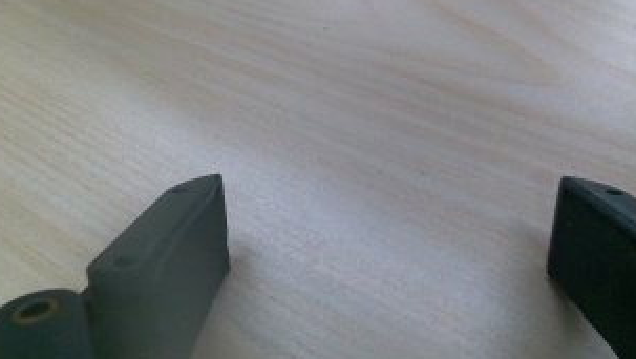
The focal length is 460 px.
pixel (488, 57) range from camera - 5.2 inches.
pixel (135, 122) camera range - 5.0 inches.
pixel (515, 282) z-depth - 3.9 inches.
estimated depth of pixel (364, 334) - 3.8 inches.
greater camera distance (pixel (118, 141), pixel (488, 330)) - Pixel (118, 141).
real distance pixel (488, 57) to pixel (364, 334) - 3.5 inches.
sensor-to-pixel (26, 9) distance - 6.0 inches.
